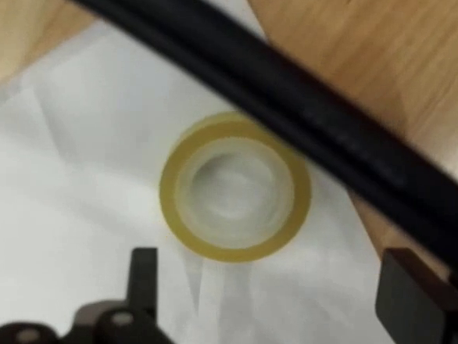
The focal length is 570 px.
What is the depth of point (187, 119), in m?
0.183
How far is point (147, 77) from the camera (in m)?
0.180
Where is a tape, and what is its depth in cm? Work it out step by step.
Position in the image: (234, 177)
Endpoints: (173, 148), (292, 238)
Span in the image = sqrt((292 - 173)^2 + (238 - 148)^2) = 149 px
Actual span ≈ 4.8 cm
Depth = focal length * actual span / span in the image = 570 * 4.8 / 149 = 18.4 cm
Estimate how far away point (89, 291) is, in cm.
21.1
